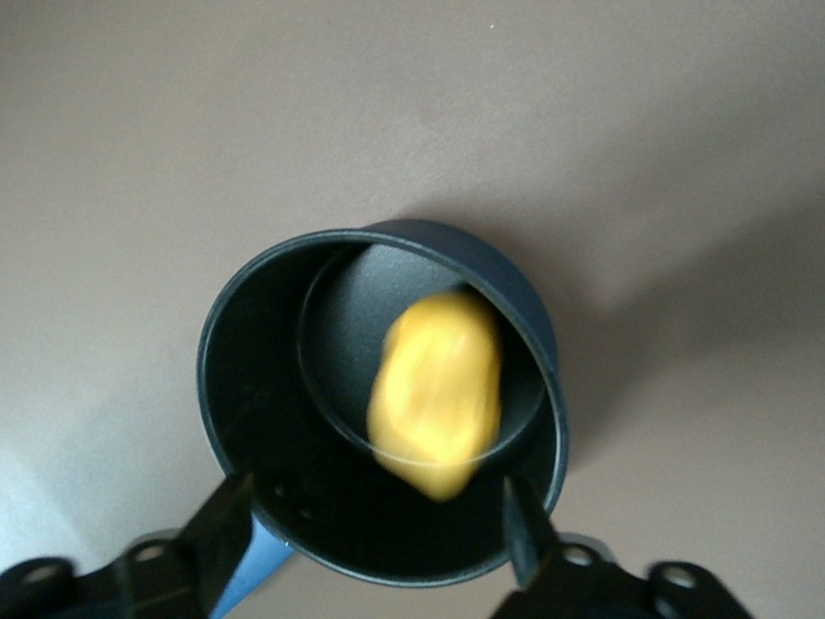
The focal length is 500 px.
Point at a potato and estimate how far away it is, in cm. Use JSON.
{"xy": [437, 393], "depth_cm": 23.1}
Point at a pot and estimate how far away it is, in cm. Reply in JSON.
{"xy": [259, 427], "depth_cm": 26.3}
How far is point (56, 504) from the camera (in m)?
0.436
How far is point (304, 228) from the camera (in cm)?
29.5
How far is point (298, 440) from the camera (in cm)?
28.0
